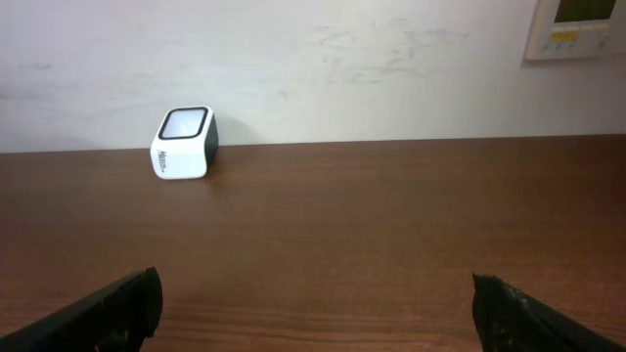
- the surface at [480, 236] / the surface at [334, 210] distance: 0.18 m.
- the surface at [328, 16] distance from lens: 0.54 m.
- which nearer the surface at [480, 236] vs the surface at [518, 26]: The surface at [480, 236].
- the surface at [542, 318] to the surface at [585, 64] straight line: 0.69 m.
- the surface at [542, 318]-the surface at [334, 210] closer to camera: The surface at [542, 318].
- range to the surface at [585, 64]: 0.55 m.
- distance from the surface at [328, 16] to the surface at [518, 26]: 0.32 m.
- depth reading for the surface at [371, 227]: 0.40 m.
